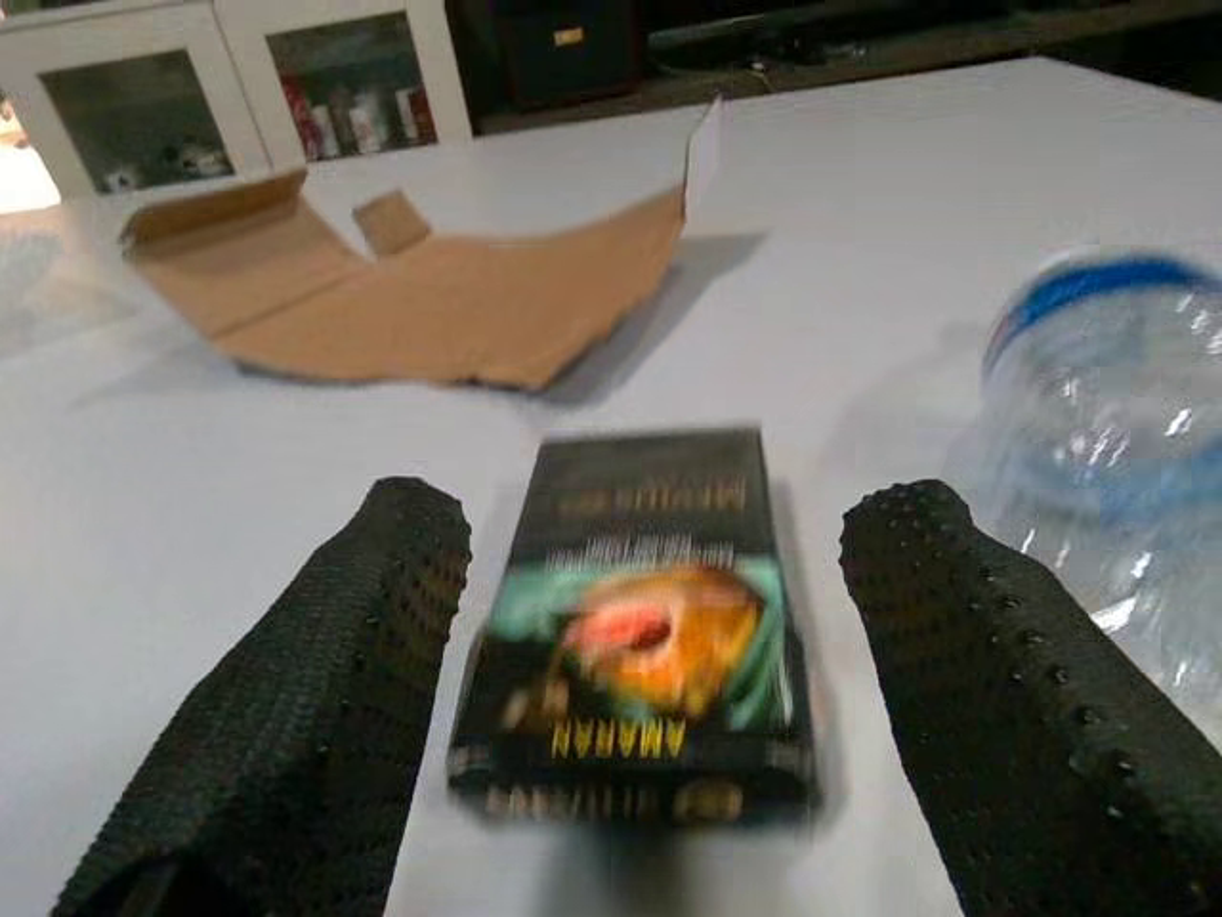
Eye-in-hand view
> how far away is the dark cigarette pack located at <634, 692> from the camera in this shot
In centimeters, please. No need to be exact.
I'd say 13 cm.
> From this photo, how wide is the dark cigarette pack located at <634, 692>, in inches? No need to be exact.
Probably around 2 in.
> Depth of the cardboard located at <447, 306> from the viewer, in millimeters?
Maybe 335 mm.
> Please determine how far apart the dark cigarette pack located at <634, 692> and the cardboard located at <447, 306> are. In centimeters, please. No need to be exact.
~24 cm
